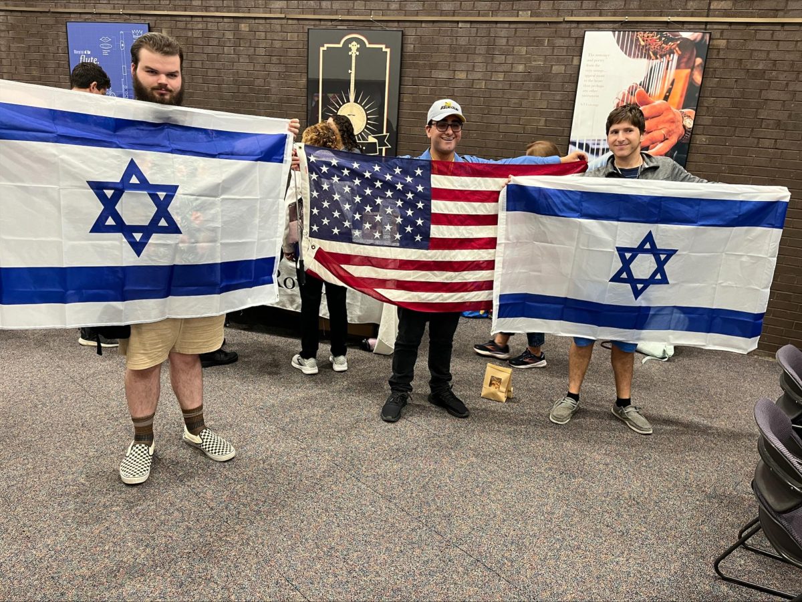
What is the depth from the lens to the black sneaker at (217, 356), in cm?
340.0
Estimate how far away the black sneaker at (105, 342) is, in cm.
359.6
